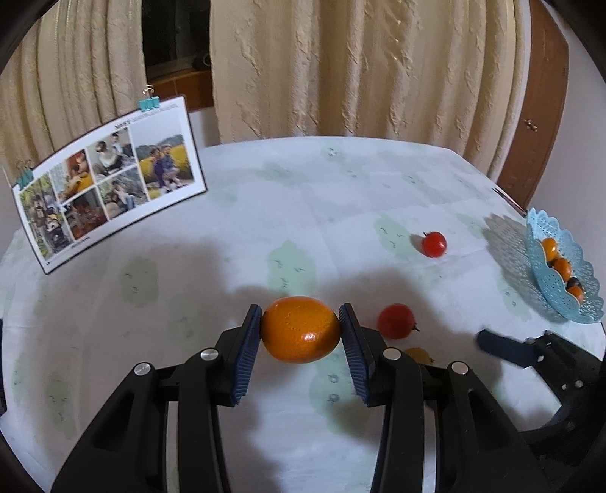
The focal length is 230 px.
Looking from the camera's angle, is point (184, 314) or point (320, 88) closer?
point (184, 314)

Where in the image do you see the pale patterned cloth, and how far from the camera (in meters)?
[265,212], 0.265 meters

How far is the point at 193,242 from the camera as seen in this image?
230 millimetres

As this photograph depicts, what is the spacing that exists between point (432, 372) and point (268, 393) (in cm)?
10.8

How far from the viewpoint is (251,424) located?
0.117 m

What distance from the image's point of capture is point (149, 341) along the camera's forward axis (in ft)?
0.493

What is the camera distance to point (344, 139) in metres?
0.402

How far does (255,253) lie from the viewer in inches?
8.75

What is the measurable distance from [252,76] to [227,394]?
0.625m

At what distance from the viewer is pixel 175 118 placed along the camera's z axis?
23.3 cm

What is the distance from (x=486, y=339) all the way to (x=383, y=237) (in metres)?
0.154

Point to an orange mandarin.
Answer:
(300, 328)

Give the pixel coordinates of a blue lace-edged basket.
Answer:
(556,292)

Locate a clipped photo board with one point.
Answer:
(110,182)

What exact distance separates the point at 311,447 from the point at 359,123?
0.769 metres

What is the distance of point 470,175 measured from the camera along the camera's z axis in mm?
392

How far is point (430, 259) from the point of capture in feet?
0.724

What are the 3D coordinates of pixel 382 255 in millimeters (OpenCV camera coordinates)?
(82, 5, 223)

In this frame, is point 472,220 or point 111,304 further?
point 472,220

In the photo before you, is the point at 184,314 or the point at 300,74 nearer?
the point at 184,314

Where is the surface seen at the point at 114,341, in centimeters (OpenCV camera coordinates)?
(-16.2, 8.0, 14.4)
